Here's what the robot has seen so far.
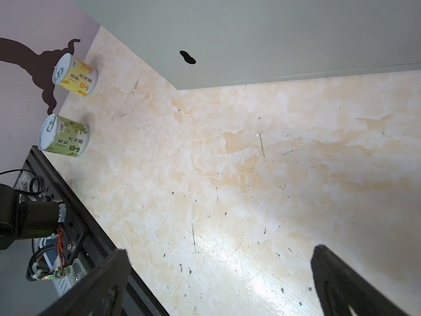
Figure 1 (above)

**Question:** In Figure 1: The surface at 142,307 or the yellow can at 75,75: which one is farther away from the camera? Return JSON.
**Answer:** {"result": "yellow can at 75,75"}

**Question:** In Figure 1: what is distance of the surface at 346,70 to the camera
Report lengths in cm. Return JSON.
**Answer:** {"result_cm": 18.6}

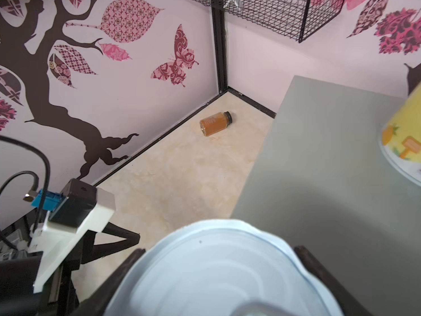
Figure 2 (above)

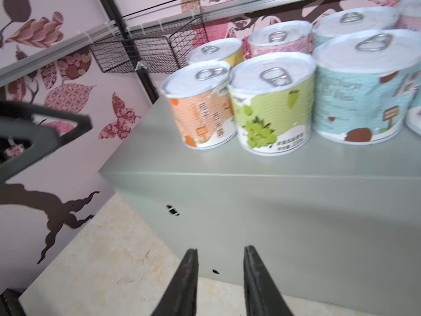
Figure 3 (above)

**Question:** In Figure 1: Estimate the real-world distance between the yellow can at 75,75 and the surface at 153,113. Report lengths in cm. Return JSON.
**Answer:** {"result_cm": 25.0}

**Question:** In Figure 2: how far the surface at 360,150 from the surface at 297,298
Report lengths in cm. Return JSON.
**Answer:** {"result_cm": 14.3}

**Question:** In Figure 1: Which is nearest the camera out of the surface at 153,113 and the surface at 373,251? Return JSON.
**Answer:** {"result": "surface at 373,251"}

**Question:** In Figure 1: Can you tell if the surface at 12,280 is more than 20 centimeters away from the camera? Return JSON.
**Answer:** {"result": true}

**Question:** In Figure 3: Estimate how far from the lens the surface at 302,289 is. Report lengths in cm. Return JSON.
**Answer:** {"result_cm": 33.3}

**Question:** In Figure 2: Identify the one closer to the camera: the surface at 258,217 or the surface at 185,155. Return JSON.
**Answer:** {"result": "surface at 258,217"}

